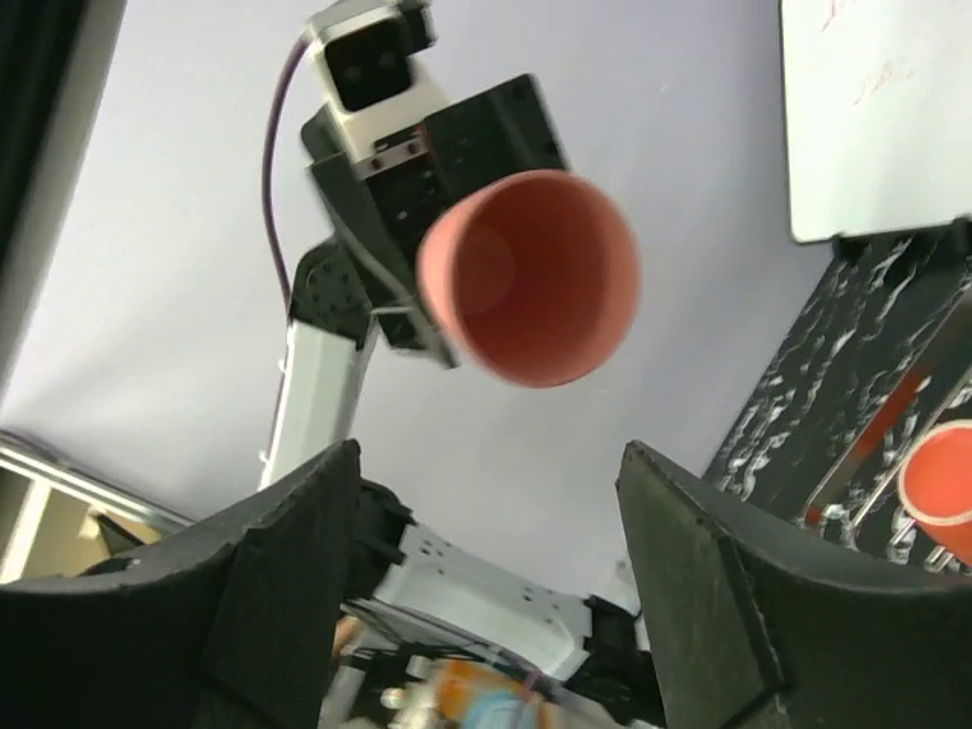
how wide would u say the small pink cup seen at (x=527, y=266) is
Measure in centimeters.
7.8
